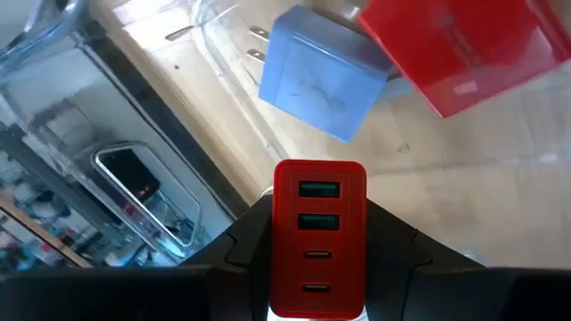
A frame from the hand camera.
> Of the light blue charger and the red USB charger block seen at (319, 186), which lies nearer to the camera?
The red USB charger block.
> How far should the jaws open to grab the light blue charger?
5.2 centimetres.
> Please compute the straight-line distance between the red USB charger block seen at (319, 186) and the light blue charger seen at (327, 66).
6.1 centimetres.
